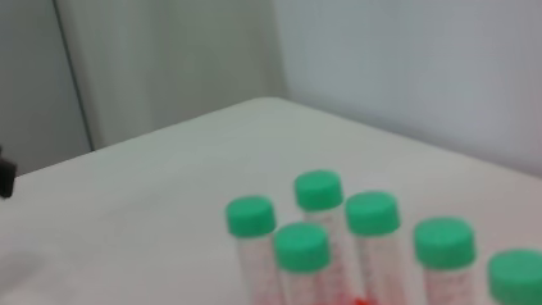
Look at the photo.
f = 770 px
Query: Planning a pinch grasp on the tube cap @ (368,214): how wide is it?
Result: roughly 2.0 centimetres
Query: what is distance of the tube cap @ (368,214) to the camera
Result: roughly 31.0 centimetres
